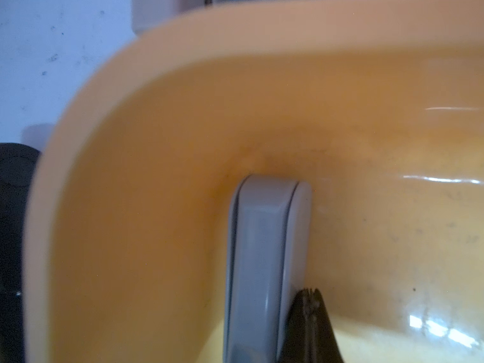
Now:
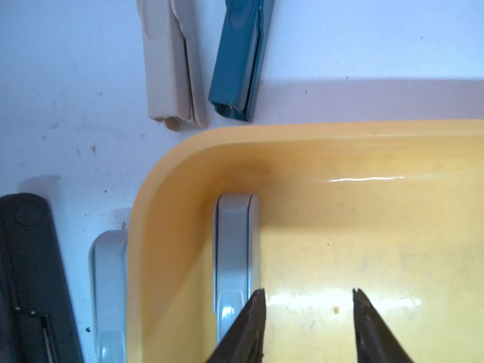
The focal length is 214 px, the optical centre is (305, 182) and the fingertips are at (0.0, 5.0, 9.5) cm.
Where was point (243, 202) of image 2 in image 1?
[281, 192]
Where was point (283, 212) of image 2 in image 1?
[344, 222]
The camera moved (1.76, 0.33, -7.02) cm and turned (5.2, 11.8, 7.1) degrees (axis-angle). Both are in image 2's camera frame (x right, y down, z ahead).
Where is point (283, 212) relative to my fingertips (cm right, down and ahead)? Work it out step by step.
In image 1: (344, 222)
Lens distortion: small
With the camera's turn undone = (344, 222) rotated by (-5.2, -11.8, -7.1) degrees = (306, 239)
Parallax in y = 239 - 212 = 27 px
Pixels from centre = 239 - 182 = 57 px
Depth = (focal length × move down - pixels from centre × move ahead) / parallax = (214 × 0.33 - 57 × (-7.02)) / 27 = (70.62 - (-400.14)) / 27 = 470.76 / 27 = 17.4 cm
Right of the camera = (x - centre x) × depth / focal length = (283 - 305) × 17.4 / 214 = -1.8 cm
Down from the camera = (y - centre y) × depth / focal length = (212 - 182) × 17.4 / 214 = 2.4 cm
From the fingertips = (right, down, depth) - fingertips = (-1.8, 2.4, 17.4) - (0.0, 5.0, 9.5) = (-1.8, -2.6, 7.9) cm
Between the fingers? no
